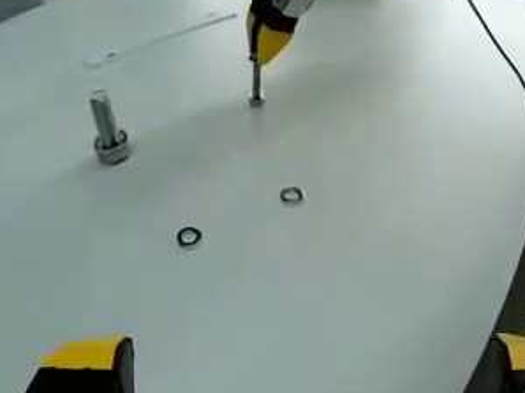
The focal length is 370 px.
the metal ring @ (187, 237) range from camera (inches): 10.4
